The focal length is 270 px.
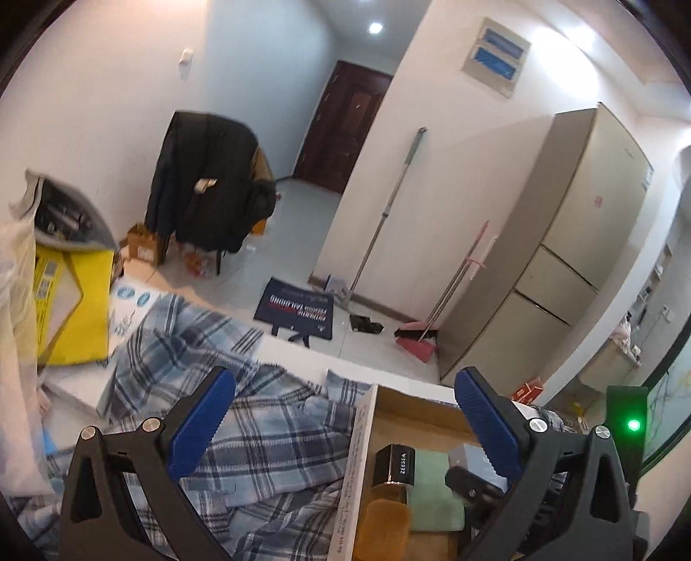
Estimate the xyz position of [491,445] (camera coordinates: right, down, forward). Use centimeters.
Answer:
(4.9, 5.2, 6.8)

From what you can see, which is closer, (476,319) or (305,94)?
(476,319)

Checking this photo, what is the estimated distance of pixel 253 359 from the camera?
269 mm

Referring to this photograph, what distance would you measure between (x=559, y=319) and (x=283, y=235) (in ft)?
7.000

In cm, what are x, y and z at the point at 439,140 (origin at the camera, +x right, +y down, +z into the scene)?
(51.3, -83.0, 121.8)

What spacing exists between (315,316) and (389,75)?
3.734 meters

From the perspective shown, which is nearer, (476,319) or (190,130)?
(190,130)

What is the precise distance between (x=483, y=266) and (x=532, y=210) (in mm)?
450

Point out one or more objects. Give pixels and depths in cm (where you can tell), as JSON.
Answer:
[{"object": "cardboard box", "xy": [353, 471], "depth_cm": 17.6}, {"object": "yellow bag", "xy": [70, 303]}, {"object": "dark-capped amber bottle", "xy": [391, 475], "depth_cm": 18.2}, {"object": "plaid shirt", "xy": [258, 436], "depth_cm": 18.4}]

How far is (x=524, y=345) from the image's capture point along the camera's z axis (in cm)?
115.8

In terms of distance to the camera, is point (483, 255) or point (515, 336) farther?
point (483, 255)

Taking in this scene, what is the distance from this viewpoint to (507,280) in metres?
1.136

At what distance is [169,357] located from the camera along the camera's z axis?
0.676ft

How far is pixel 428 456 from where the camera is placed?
0.758 ft

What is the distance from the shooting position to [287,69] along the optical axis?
205.9 centimetres

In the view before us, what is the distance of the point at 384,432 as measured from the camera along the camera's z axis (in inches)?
9.58

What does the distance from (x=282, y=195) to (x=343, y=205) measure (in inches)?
77.19

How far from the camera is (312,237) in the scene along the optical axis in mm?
2398
